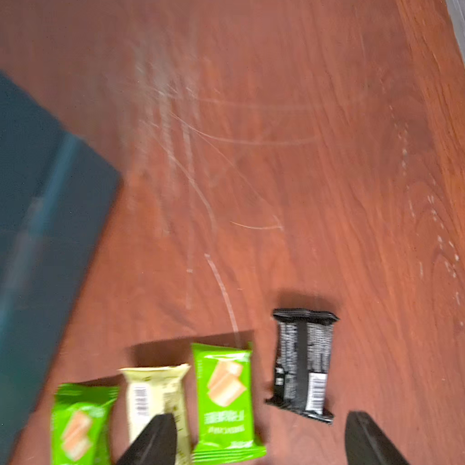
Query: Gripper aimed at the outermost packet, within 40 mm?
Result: nope
